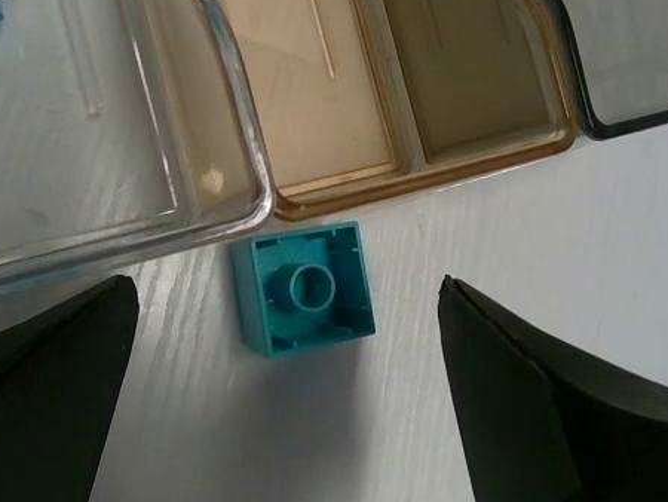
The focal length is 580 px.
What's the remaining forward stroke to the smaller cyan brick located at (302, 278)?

0.9 centimeters

